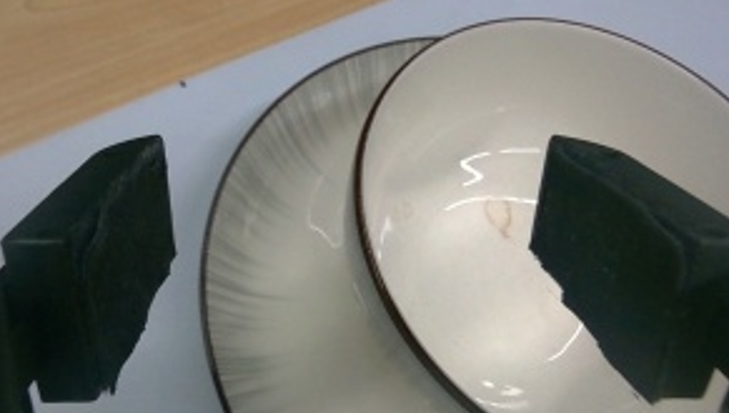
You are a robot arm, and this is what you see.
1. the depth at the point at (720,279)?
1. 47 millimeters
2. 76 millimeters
2
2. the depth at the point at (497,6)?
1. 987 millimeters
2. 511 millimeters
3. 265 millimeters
3
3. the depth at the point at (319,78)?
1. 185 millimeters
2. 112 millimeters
1
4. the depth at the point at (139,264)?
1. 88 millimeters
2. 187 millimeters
1
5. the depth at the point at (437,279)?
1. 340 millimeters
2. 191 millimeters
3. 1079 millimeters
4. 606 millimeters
2
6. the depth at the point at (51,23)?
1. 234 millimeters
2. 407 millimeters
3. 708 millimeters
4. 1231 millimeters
1
